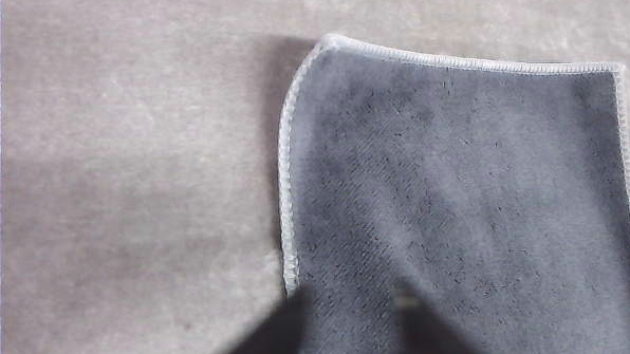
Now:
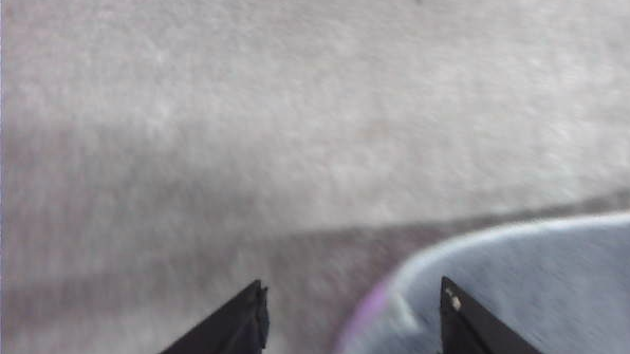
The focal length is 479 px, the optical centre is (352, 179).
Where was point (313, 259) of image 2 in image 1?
[287, 55]
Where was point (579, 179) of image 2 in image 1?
[517, 47]
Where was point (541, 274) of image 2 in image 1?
[477, 106]
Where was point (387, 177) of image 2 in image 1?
[347, 14]
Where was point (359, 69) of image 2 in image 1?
out of view
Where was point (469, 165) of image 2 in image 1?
[417, 20]
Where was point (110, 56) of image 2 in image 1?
out of view
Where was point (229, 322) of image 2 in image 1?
on the gripper
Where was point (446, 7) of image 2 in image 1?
out of view
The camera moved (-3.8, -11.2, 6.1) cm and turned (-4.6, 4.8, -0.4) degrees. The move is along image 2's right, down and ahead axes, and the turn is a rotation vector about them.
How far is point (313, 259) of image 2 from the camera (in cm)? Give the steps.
Same point in image 1: (287, 55)
Lens distortion: small
Corrected for the turn = (287, 55) rotated by (4.6, -4.8, 0.4) degrees = (244, 10)
Disparity in y = 10 - 259 = -249 px
Pixels from centre = 10 - 179 = -169 px
Depth = (focal length * move down - pixels from centre * move ahead) / disparity = (479 * (-11.2) - (-169) * 6.1) / (-249) = (-5364.8 - (-1030.9)) / (-249) = -4333.9 / (-249) = 17.4 cm
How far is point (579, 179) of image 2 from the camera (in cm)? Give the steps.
Same point in image 1: (517, 47)
Lens distortion: small
Corrected for the turn = (517, 47) rotated by (4.6, -4.8, 0.4) degrees = (478, 10)
Disparity in y = 10 - 179 = -169 px
Pixels from centre = 10 - 179 = -169 px
Depth = (focal length * move down - pixels from centre * move ahead) / disparity = (479 * (-11.2) - (-169) * 6.1) / (-169) = (-5364.8 - (-1030.9)) / (-169) = -4333.9 / (-169) = 25.6 cm
